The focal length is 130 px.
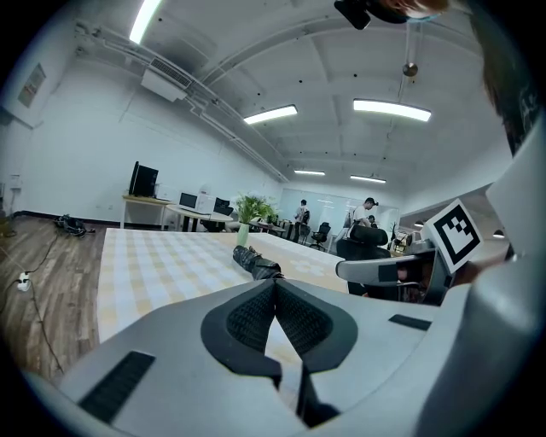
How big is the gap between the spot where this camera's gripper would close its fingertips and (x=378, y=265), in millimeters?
89

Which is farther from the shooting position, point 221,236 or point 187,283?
point 221,236

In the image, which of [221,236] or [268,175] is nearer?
[221,236]

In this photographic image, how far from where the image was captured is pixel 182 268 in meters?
0.244

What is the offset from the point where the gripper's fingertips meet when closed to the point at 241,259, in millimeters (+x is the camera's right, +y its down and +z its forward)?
(-96, 66, 239)

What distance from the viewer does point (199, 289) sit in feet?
0.643

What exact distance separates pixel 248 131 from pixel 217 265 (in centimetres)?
333.9

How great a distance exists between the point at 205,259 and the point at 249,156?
11.252ft

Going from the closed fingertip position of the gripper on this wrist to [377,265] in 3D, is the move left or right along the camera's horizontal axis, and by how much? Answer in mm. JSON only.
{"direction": "right", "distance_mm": 86}

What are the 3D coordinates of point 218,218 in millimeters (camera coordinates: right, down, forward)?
(-585, 13, 1334)

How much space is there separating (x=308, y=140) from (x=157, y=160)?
11.013 ft

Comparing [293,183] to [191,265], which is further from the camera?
[293,183]

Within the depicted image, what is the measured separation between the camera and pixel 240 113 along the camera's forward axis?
2.385m

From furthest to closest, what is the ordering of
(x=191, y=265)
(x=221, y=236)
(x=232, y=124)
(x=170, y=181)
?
(x=232, y=124) > (x=170, y=181) > (x=221, y=236) > (x=191, y=265)

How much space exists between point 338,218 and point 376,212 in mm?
1234

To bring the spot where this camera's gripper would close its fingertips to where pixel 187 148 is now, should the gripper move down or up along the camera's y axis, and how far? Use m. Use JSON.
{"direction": "up", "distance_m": 1.328}

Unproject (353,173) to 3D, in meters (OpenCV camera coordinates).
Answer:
(2.640, -1.416, 3.711)

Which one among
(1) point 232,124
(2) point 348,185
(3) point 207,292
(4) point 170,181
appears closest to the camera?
(3) point 207,292

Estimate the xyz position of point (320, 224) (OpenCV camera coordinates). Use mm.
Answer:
(1528, 232, 4008)

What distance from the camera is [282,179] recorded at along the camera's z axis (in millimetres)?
4661

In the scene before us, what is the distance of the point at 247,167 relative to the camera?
3291 millimetres

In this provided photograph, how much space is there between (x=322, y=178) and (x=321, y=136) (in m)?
1.634

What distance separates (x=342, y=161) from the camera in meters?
3.300

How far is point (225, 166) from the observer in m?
2.750

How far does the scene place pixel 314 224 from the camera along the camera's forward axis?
408.9 cm

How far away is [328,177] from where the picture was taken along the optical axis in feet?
13.234

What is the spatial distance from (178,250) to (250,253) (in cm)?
21.5
